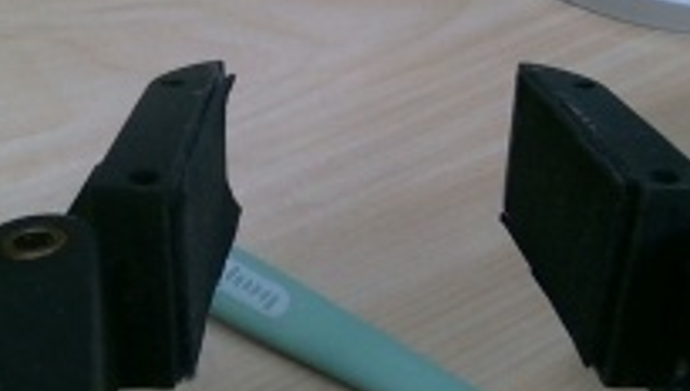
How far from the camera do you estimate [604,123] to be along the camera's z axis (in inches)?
3.55

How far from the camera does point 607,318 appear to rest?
0.281 feet

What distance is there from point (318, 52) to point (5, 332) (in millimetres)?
146

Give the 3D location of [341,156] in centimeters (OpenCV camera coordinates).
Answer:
(-0.1, -1.0, 18.3)

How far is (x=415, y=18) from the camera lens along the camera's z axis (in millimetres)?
215

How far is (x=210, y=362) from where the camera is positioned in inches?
5.91

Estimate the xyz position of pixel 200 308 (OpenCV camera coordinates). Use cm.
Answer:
(-1.7, 1.3, 8.8)

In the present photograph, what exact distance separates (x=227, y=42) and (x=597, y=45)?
0.120 metres

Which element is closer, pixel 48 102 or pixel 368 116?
pixel 48 102

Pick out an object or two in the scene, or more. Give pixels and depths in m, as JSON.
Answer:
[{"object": "handle", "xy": [402, 372], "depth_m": 0.155}]

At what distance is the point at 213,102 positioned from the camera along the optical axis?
9.8 cm

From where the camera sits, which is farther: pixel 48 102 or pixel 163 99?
pixel 48 102

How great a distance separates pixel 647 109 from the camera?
22.5cm

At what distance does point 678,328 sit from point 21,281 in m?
0.070

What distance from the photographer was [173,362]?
0.084 meters

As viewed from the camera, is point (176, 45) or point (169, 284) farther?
point (176, 45)

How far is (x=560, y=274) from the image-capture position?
0.315 ft

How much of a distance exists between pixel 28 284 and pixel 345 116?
12.9 centimetres
